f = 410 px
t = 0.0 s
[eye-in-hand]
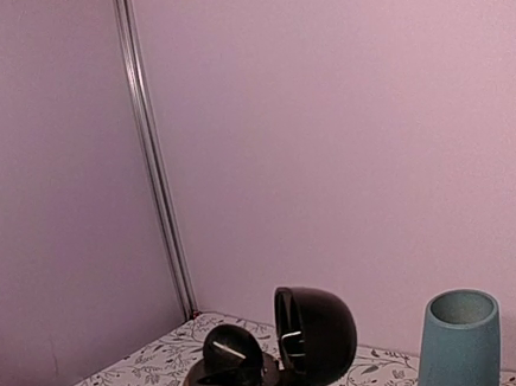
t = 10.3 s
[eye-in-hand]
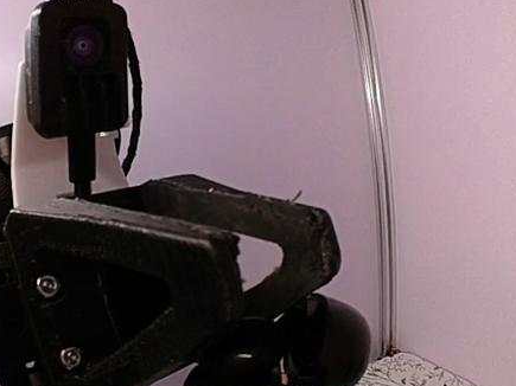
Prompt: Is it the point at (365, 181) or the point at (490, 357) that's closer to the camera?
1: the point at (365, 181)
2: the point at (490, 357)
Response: 2

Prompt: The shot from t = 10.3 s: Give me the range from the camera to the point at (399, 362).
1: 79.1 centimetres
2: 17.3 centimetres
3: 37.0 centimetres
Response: 1

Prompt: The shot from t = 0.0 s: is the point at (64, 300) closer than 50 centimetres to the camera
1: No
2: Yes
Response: 1

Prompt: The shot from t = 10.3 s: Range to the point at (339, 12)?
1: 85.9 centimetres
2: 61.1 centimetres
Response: 1

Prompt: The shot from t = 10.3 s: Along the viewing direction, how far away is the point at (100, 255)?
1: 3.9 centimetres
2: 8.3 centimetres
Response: 2

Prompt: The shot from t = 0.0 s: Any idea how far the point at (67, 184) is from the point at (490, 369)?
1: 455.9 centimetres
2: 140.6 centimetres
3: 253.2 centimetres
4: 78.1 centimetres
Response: 4

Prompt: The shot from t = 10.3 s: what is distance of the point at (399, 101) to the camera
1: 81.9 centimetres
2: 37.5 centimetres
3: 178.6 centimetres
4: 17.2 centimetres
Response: 1

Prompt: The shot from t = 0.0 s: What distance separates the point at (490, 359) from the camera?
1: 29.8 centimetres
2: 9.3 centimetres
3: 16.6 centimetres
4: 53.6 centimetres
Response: 1

